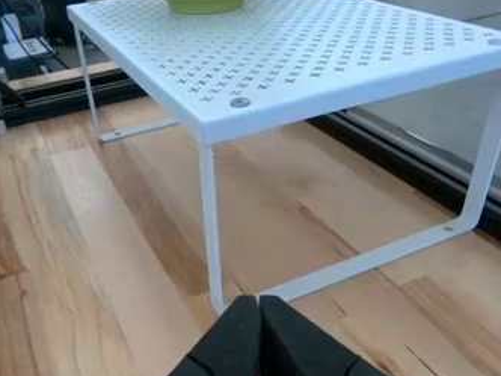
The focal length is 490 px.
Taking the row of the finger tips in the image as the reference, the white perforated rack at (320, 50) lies above it.
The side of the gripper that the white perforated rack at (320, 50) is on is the right.
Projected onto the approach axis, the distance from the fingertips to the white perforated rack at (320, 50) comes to 226 mm.
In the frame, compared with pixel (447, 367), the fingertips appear higher.
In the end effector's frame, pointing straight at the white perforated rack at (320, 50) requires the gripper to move up.
